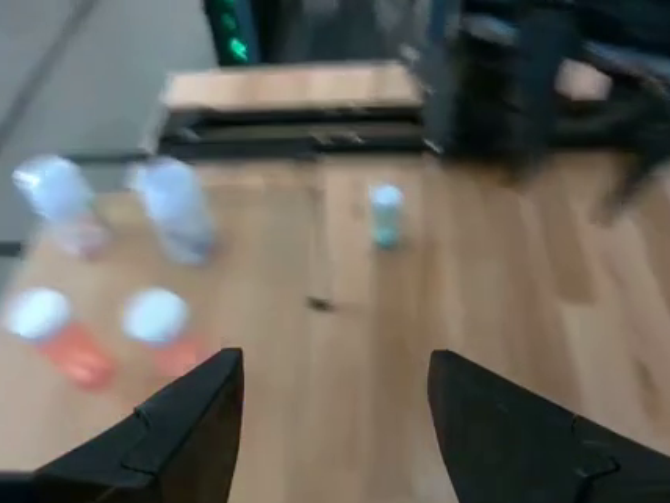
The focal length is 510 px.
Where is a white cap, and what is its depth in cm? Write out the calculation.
Position in the image: (155, 318)
Endpoints: (126, 306), (185, 325)
Size in pixels = √((185 - 126)² + (325 - 306)²) = 62 px
Actual size ≈ 2.9 cm
Distance = focal length × actual size / size in pixels = 510 × 2.9 / 62 = 23.9 cm
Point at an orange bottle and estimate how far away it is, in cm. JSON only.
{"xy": [43, 323], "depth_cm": 23.5}
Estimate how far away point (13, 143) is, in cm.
213.0
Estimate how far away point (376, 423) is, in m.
0.401
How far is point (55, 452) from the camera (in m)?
0.257
